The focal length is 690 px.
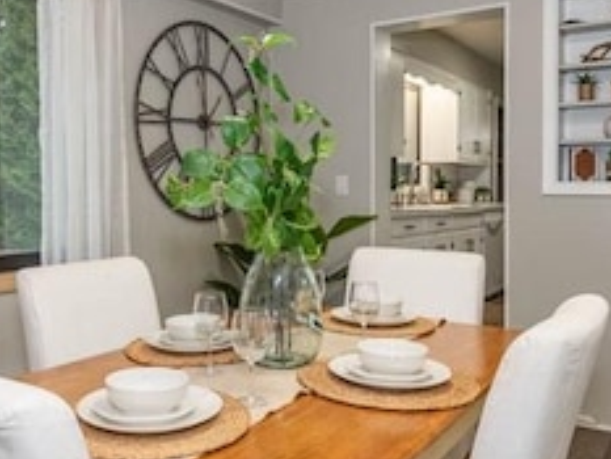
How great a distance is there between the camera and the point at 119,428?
117 centimetres

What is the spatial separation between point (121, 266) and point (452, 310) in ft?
3.65

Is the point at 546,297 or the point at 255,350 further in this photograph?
the point at 546,297

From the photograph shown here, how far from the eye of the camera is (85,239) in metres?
2.83

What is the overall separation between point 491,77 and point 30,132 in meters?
5.75

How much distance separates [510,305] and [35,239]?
2323 millimetres

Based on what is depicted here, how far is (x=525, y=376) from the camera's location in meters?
1.10

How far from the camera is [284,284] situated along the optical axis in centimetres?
159

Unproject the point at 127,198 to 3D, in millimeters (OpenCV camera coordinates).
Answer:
(-833, -147, 3065)

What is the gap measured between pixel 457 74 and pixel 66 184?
4.54 meters

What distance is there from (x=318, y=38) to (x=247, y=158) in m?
2.82

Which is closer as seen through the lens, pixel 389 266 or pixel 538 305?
pixel 389 266

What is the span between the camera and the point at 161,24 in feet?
10.9

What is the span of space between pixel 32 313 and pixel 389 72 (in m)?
2.87

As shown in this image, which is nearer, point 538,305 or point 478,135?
point 538,305

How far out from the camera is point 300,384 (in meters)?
1.51

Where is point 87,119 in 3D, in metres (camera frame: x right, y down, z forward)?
(-0.94, -0.47, 2.82)

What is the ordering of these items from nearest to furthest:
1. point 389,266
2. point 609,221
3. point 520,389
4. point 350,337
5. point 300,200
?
point 520,389 < point 300,200 < point 350,337 < point 389,266 < point 609,221

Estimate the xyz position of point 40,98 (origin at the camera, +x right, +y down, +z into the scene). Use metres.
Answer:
(-1.09, -0.54, 2.67)

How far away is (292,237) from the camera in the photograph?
1543 millimetres

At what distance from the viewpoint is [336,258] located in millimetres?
4158

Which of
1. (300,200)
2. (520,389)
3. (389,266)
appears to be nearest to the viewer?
(520,389)

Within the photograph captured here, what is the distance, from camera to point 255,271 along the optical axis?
1.58m
